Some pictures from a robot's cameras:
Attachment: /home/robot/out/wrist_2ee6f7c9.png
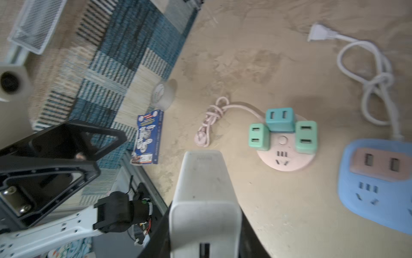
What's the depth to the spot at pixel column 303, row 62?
30.2 centimeters.

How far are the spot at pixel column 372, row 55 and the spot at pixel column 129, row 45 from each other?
67.3 centimeters.

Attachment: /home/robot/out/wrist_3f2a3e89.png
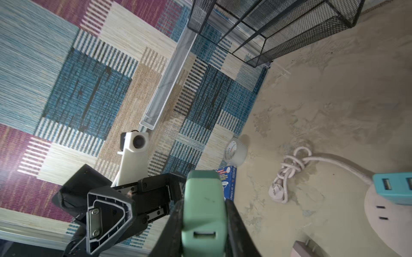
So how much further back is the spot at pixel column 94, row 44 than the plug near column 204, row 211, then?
45.8 centimeters.

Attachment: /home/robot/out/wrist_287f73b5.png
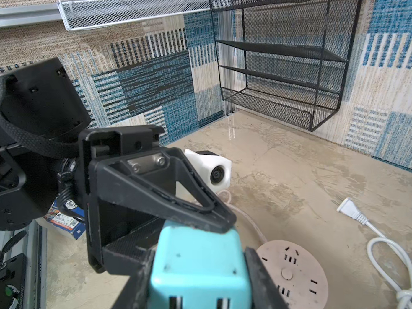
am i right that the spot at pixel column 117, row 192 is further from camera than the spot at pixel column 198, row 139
No.

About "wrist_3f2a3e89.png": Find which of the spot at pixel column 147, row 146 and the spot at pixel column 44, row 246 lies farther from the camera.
The spot at pixel column 44, row 246.

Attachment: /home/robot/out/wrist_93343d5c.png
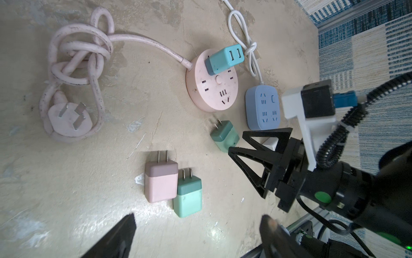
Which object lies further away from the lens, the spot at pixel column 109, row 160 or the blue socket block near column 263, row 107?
The blue socket block near column 263, row 107.

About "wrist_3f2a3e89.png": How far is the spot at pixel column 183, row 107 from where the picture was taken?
64.2 centimeters.

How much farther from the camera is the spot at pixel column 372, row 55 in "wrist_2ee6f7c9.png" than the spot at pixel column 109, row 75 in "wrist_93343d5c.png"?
5.3 centimeters.

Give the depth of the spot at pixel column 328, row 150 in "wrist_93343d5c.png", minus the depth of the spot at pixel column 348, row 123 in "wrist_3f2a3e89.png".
-13.7 centimeters.

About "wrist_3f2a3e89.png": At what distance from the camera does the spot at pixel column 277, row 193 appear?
34.6 centimeters.

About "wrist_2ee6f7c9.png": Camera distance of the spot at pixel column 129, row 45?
55.6 centimeters.

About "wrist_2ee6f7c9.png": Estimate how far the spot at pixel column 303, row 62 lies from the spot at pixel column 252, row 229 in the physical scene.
34.3 centimeters.

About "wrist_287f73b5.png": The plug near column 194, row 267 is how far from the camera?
7.8 centimeters.

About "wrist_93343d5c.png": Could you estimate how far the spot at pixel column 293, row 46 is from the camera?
49.7 centimeters.

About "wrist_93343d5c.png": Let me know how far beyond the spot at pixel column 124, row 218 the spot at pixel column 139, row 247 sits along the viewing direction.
11.3 centimeters.

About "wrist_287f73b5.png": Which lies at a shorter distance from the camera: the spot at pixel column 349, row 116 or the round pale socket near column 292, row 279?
The round pale socket near column 292, row 279.

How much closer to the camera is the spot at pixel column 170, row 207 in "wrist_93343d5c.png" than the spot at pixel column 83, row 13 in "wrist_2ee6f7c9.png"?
22.8 centimeters.

